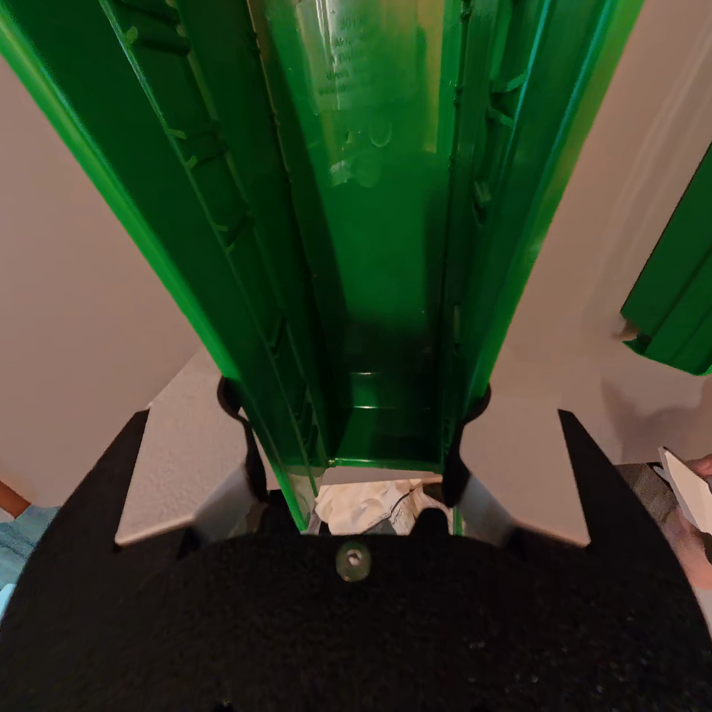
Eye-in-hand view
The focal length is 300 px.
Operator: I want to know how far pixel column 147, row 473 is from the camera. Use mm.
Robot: roughly 68 mm
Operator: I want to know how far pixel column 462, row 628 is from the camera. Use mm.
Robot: roughly 43 mm
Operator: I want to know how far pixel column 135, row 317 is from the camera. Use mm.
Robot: roughly 328 mm
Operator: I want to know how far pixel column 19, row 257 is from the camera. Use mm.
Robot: roughly 298 mm
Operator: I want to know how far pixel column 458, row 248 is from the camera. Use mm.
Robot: roughly 115 mm
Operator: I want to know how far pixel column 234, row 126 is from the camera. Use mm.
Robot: roughly 100 mm
